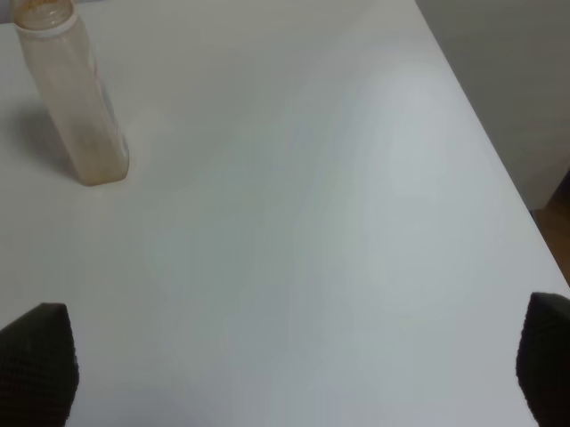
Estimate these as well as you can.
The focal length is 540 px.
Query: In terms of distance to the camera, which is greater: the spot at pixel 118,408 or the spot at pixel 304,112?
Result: the spot at pixel 304,112
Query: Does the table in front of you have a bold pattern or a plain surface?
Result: The table has a plain, smooth surface with no bold pattern.
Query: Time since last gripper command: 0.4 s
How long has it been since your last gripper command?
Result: It has been 0.4 s since my last gripper command.
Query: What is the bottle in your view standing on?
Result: A table
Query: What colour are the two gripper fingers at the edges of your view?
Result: The gripper fingers are black.
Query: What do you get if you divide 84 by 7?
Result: Dividing 84 by 7 gives 12.
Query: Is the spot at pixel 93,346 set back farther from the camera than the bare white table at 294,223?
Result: no
